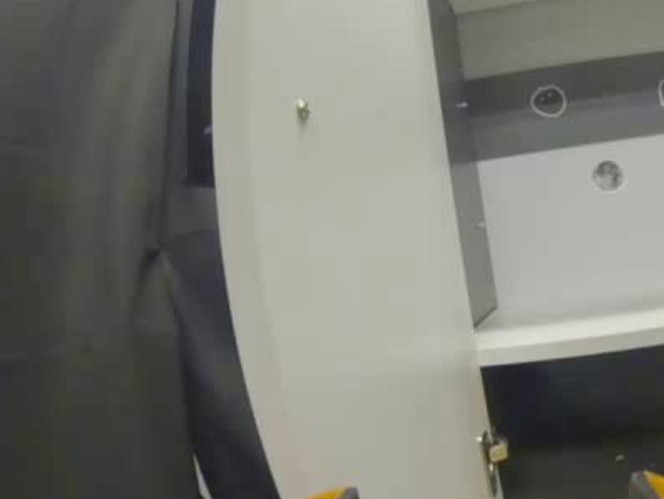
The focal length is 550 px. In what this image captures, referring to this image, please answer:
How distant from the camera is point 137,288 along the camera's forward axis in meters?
1.083

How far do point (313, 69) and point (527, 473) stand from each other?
1.696 ft

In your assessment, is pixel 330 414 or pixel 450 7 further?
pixel 450 7

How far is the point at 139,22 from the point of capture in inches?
47.77

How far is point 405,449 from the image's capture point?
0.819ft

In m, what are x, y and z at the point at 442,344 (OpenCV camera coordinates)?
(0.071, 0.072, 0.345)

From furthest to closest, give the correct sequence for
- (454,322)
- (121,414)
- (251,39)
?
(121,414) → (454,322) → (251,39)

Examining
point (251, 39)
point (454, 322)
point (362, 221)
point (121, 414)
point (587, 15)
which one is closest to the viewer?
point (251, 39)

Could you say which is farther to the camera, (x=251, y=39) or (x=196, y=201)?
(x=196, y=201)

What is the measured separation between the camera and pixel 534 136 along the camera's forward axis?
26.00 inches

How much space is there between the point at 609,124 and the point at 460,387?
48.0 cm

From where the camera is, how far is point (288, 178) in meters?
0.197

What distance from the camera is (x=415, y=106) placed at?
1.261 ft

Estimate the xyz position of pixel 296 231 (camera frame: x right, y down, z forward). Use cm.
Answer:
(-1.3, -0.7, 19.8)

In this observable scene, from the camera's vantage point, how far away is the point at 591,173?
0.632 metres

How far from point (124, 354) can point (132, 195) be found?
37.8 cm

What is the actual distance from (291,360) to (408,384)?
0.383ft

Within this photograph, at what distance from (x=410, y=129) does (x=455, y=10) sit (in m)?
0.501

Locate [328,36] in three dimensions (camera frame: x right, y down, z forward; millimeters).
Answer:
(-7, -119, 249)

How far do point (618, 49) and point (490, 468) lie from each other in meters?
0.631

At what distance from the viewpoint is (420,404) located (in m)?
0.283

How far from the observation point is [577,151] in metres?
0.638

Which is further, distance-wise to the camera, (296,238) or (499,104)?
(499,104)
